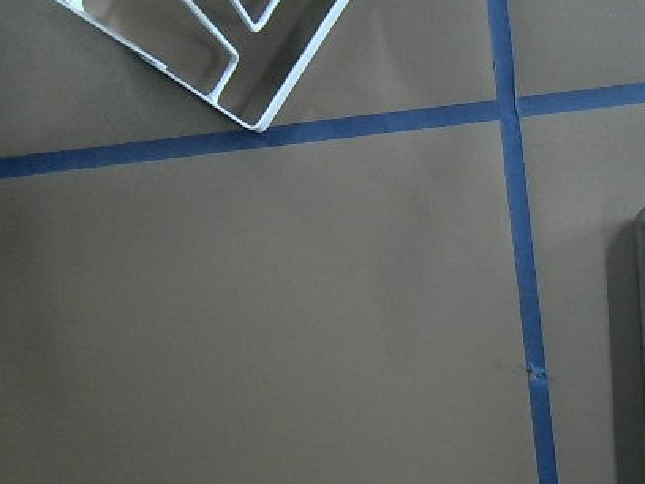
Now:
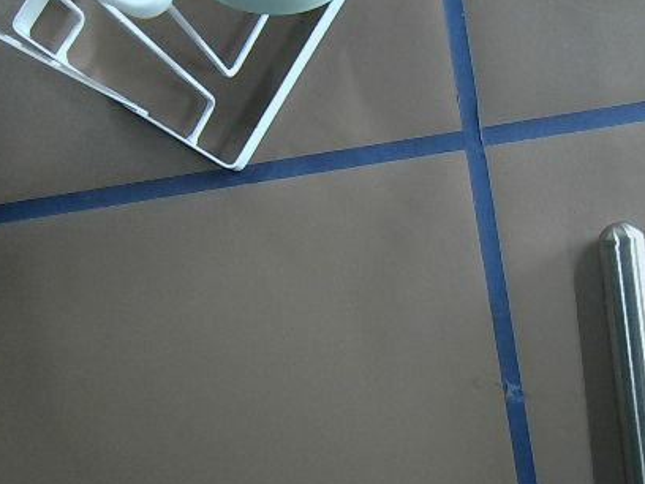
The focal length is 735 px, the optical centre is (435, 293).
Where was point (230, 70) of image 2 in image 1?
[256, 24]
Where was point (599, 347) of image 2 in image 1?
[629, 332]
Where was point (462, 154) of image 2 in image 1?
[496, 124]
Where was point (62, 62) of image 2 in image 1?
[78, 8]
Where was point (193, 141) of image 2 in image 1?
[214, 99]
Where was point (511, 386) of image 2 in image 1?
[535, 369]
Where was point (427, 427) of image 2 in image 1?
[447, 408]
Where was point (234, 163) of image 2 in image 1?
[256, 124]
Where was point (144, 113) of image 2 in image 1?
[162, 66]
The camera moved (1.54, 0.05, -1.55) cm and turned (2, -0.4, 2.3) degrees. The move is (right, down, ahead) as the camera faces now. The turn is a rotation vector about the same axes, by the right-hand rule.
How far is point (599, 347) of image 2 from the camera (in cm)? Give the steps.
Match in image 1: (629, 332)
Lens distortion: small
With the camera's turn undone = (629, 332) rotated by (-2, 0.4, -2.3) degrees = (637, 350)
Shift in x = 637 − 599 = 38 px
Pixels from centre = 637 − 435 = 202 px
Depth = (focal length × move right − pixels from centre × move ahead) / shift = (735 × 1.54 − 202 × (-1.55)) / 38 = (1131.9 − (-313.1)) / 38 = 1445 / 38 = 38.0 cm
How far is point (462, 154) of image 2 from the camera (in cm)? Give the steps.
Match in image 1: (496, 124)
Lens distortion: small
With the camera's turn undone = (496, 124) rotated by (-2, 0.4, -2.3) degrees = (494, 148)
Shift in x = 494 − 462 = 32 px
Pixels from centre = 494 − 435 = 59 px
Depth = (focal length × move right − pixels from centre × move ahead) / shift = (735 × 1.54 − 59 × (-1.55)) / 32 = (1131.9 − (-91.45)) / 32 = 1223.35 / 32 = 38.2 cm
